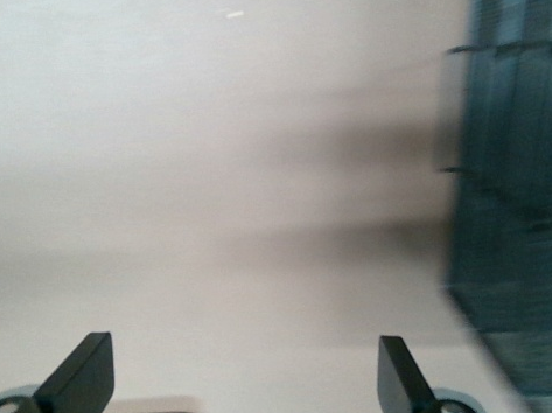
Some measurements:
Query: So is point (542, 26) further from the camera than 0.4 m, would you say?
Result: No
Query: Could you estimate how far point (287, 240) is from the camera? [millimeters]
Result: Roughly 365 mm
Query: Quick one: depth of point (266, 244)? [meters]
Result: Roughly 0.367 m
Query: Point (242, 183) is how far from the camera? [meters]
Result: Roughly 0.352 m
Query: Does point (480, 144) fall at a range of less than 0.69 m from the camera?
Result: Yes
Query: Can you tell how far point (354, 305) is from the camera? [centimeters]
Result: Roughly 38.2 cm
